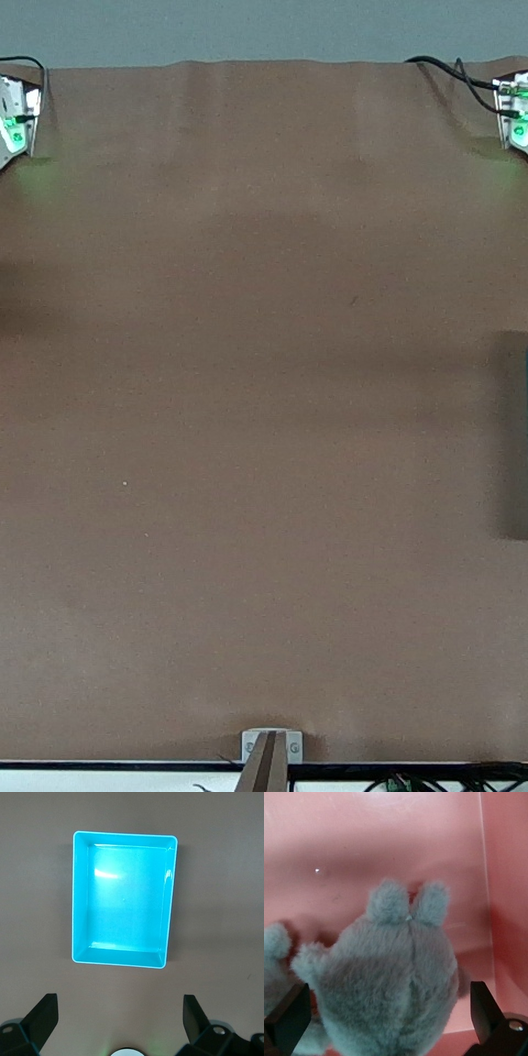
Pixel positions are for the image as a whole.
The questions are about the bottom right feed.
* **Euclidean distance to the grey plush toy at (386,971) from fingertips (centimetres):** 3
